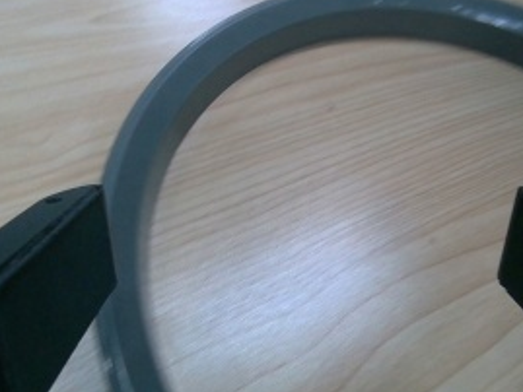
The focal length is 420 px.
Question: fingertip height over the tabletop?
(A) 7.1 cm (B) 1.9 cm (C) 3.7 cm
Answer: C

